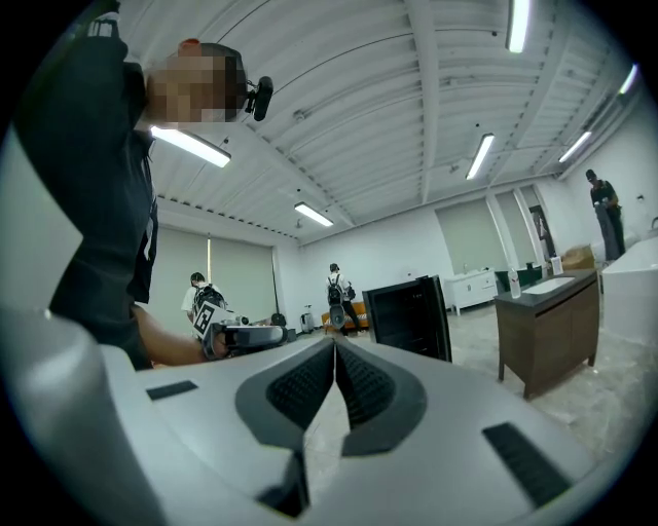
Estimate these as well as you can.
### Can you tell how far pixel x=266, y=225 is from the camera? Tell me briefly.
The photo places pixel x=266, y=225 at a depth of 3.54 m.

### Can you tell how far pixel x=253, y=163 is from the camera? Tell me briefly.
The photo places pixel x=253, y=163 at a depth of 1.75 m.

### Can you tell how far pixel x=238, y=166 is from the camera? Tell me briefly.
The photo places pixel x=238, y=166 at a depth of 1.71 m.

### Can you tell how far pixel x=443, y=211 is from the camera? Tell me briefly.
The photo places pixel x=443, y=211 at a depth of 3.32 m.

